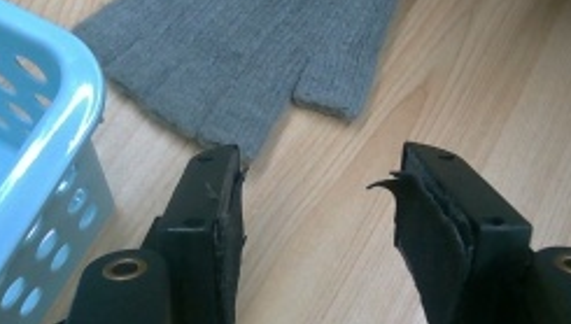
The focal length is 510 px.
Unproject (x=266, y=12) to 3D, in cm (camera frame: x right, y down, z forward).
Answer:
(-0.8, -6.4, 22.3)

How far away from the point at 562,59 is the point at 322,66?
118 millimetres

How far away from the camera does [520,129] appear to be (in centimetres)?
22.1

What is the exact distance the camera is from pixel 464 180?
92 millimetres

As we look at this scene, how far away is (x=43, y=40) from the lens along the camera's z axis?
0.370 ft

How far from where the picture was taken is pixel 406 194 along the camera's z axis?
0.109m

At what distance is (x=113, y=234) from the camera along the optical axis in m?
0.179

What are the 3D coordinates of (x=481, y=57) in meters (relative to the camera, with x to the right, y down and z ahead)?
(0.090, -0.048, 0.235)

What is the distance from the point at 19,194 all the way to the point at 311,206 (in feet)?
0.374

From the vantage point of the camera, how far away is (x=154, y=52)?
21.0 centimetres

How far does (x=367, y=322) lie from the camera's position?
17.7 cm

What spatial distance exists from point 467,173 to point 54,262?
12.0 centimetres

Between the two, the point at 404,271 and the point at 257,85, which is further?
the point at 257,85

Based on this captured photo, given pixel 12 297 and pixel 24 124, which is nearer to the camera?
pixel 12 297

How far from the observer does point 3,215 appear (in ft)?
0.315

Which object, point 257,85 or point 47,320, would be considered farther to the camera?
point 257,85

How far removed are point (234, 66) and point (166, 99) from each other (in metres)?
0.031

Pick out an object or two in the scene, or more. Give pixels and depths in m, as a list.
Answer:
- glove (259, 22): 0.220 m
